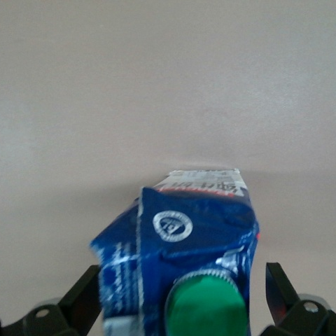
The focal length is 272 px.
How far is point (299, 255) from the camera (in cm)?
29.7
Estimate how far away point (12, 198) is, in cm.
30.5
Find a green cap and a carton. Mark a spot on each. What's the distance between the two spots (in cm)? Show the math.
Green cap: at (206, 308), depth ~ 10.5 cm
Carton: at (188, 239), depth ~ 11.4 cm
Offset across the image ~ 2.6 cm
Depth offset = 11.4 - 10.5 = 0.9 cm
Total distance = sqrt(offset across the image**2 + depth offset**2) = sqrt(2.6**2 + 0.9**2) = 2.8 cm
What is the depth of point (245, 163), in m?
0.290
